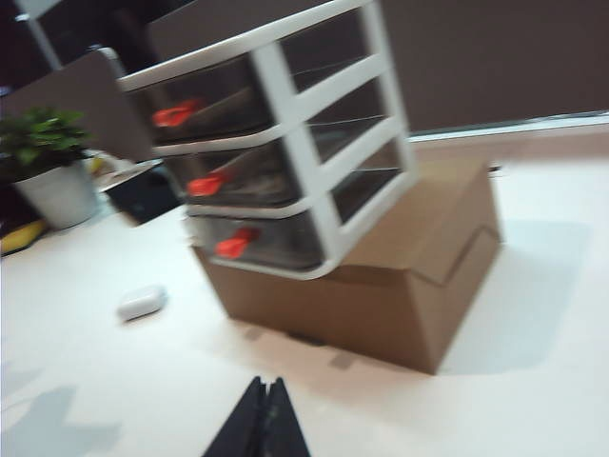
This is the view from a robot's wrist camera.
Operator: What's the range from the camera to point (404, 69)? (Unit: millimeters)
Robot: about 668 mm
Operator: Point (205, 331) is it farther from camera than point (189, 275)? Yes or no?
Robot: no
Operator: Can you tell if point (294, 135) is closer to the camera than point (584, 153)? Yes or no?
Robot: yes
